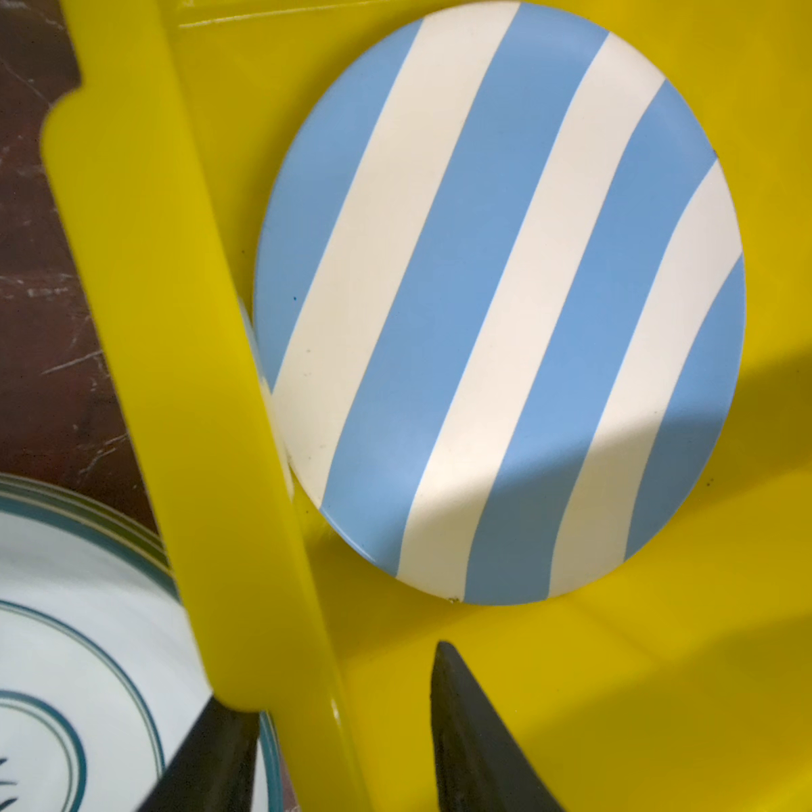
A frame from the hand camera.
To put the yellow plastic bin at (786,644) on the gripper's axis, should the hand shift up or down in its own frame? Go down.
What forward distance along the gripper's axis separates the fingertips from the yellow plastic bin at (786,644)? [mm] Roughly 24 mm.
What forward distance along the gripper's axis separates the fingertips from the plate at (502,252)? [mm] Roughly 112 mm.
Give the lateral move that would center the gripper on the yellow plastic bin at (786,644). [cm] 12.6 cm right, more or less.
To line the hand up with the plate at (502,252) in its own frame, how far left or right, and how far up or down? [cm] It's 6.0 cm right and 5.9 cm up in the gripper's frame.
